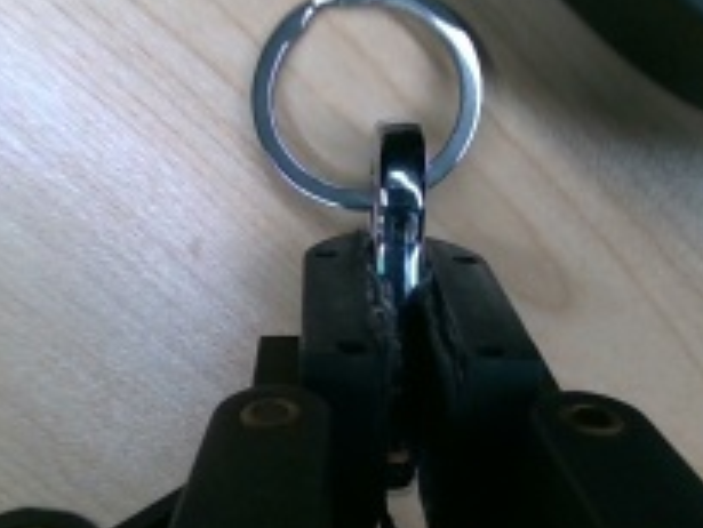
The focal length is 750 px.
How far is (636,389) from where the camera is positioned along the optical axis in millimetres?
115

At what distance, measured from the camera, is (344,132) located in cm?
10.5

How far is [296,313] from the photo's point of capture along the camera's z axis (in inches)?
4.35

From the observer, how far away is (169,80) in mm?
103

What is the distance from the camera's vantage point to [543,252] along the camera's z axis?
4.33 inches

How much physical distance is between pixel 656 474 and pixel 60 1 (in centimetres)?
9.3

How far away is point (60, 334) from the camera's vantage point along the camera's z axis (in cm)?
11.1

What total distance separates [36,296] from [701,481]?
0.296 feet

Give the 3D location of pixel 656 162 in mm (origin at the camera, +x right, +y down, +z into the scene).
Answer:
(43, -14, 108)

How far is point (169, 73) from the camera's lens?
4.06 inches

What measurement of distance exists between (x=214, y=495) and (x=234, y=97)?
6.0 centimetres

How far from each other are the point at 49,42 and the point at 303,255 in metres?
0.05

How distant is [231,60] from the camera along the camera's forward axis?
4.05 inches

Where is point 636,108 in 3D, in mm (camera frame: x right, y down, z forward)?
(40, -22, 106)
